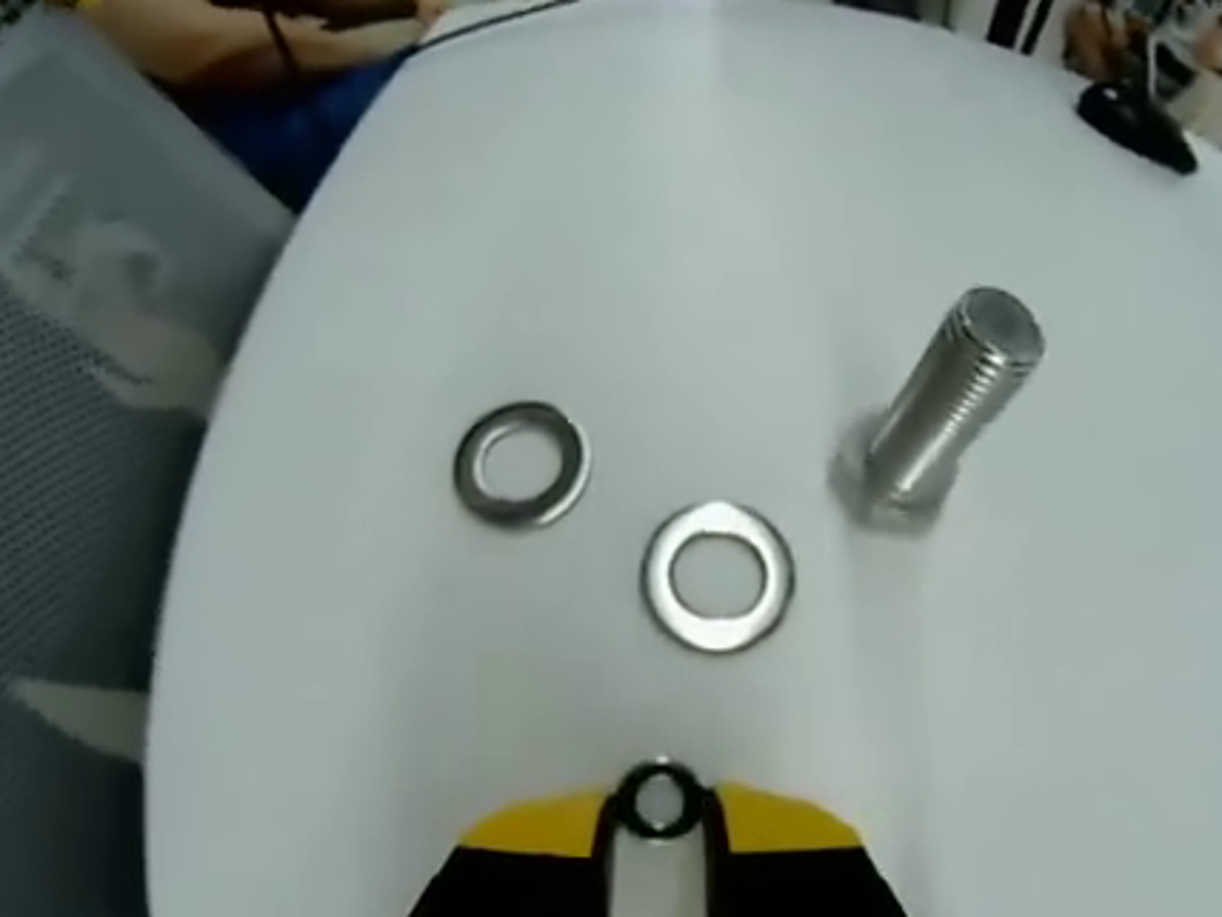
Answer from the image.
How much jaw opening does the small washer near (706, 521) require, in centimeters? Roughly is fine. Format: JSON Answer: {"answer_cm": 4}
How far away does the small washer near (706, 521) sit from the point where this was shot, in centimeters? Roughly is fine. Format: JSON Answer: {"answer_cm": 14}
